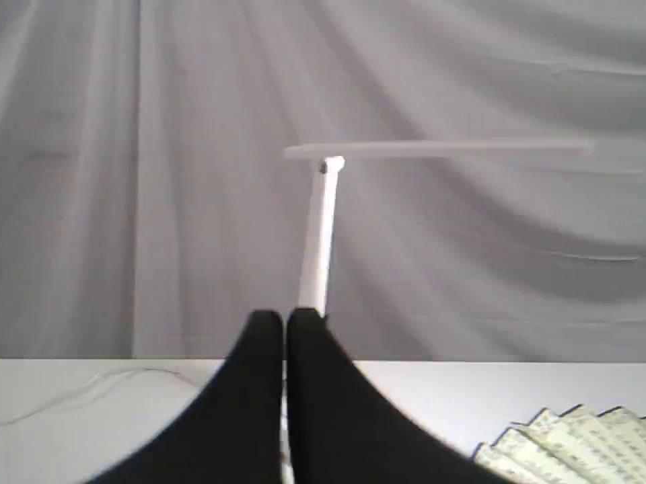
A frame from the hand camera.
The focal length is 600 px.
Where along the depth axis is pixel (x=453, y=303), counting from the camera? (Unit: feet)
The z-distance from the camera to pixel (x=453, y=303) is 5.7 ft.

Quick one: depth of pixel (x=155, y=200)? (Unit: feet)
From the lens, pixel (x=155, y=200) is about 4.8 ft away.

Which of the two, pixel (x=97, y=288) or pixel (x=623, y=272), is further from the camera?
For pixel (x=97, y=288) versus pixel (x=623, y=272), the deeper object is pixel (x=623, y=272).

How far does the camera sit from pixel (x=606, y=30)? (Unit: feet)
From the viewpoint of this photo, pixel (x=606, y=30) is 5.2 ft away.

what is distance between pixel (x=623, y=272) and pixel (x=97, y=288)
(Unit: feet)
As the crow flies, pixel (x=623, y=272) to pixel (x=97, y=288) is 4.7 ft.

